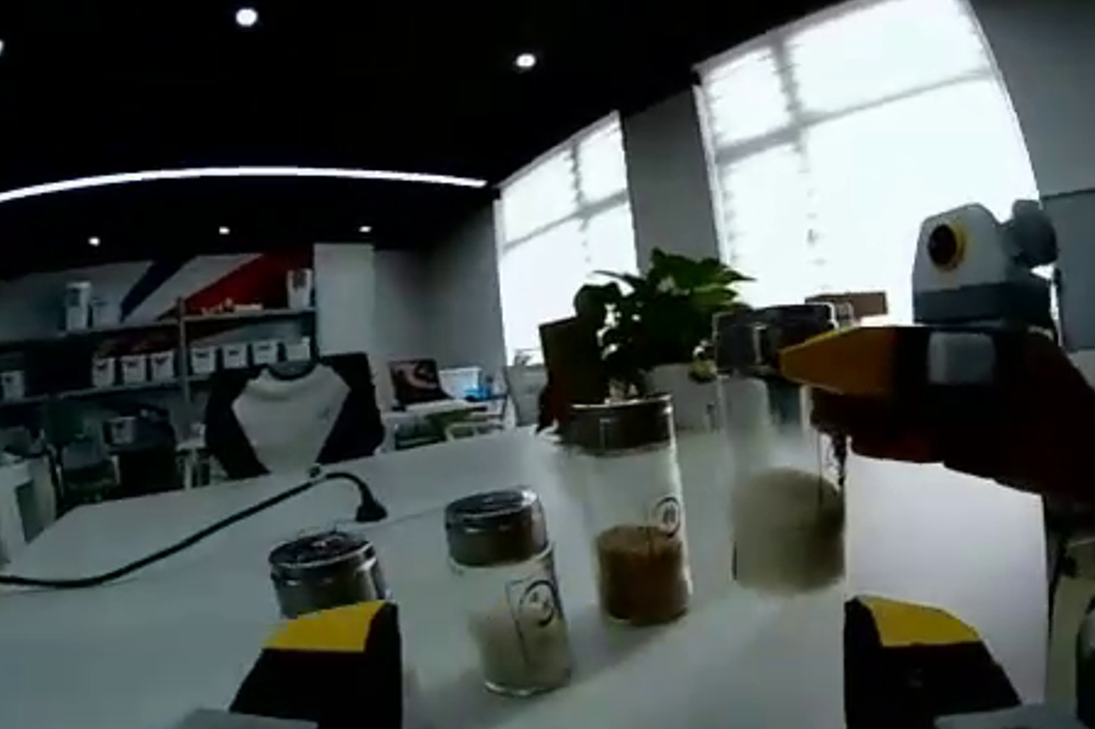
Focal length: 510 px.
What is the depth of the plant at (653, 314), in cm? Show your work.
Real size: about 30.7 cm
Edge pixels: (600, 340), (739, 275)
Size in the image = sqrt((739 - 600)^2 + (340 - 275)^2) = 153 px
Depth = focal length * real size / size in the image = 510 * 30.7 / 153 = 102.3 cm
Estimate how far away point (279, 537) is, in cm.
44.2
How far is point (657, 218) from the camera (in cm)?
303.2
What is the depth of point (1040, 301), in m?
0.196
